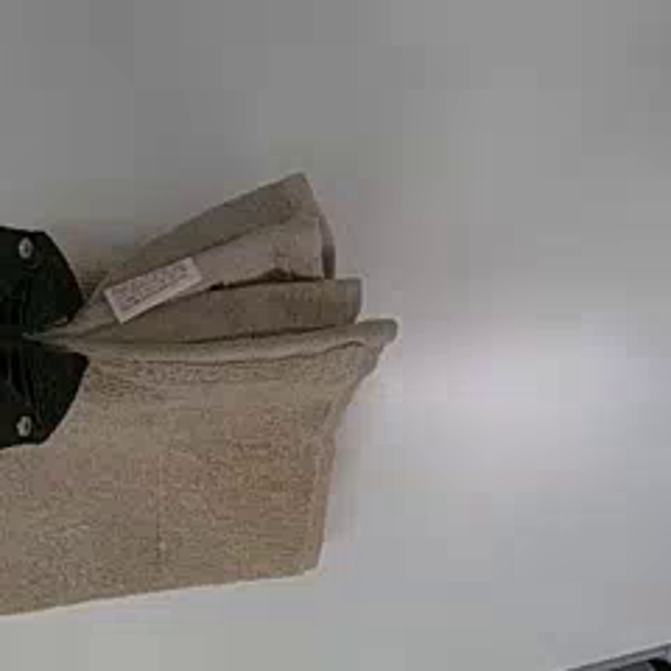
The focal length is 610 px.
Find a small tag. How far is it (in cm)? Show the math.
Location: (149, 289)
Opposite edges: (113, 306), (196, 267)
Size in the image = √((196 - 113)² + (306 - 267)²) = 92 px
True size ≈ 3.0 cm
Distance from the camera = focal length · true size / size in the image = 610 · 3.0 / 92 = 19.9 cm
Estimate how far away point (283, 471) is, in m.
0.281
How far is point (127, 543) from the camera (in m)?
0.284
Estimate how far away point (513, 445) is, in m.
0.365
